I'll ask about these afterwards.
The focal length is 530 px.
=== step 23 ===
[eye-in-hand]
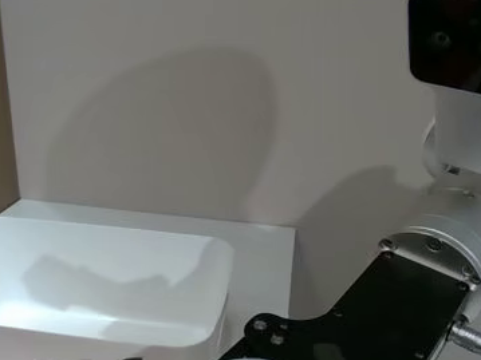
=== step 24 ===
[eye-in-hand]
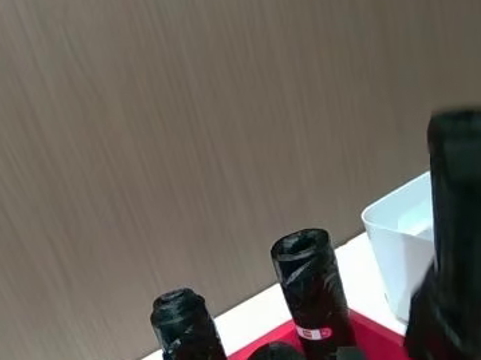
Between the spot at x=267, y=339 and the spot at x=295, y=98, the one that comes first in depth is the spot at x=267, y=339.
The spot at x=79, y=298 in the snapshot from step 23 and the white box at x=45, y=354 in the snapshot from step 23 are 0.210 m apart.
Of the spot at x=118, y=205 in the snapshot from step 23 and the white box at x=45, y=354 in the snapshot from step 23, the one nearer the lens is the white box at x=45, y=354 in the snapshot from step 23.
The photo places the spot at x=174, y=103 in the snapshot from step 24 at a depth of 0.570 m.
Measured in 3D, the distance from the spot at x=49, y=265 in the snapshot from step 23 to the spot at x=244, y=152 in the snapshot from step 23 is 0.358 m.
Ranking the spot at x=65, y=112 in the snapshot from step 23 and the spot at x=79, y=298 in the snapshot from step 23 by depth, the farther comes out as the spot at x=65, y=112 in the snapshot from step 23.
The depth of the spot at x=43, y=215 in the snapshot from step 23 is 0.856 m.
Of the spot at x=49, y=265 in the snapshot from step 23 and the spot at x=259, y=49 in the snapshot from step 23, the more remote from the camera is the spot at x=259, y=49 in the snapshot from step 23.
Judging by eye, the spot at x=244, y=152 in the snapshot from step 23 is 0.828 m from the camera.
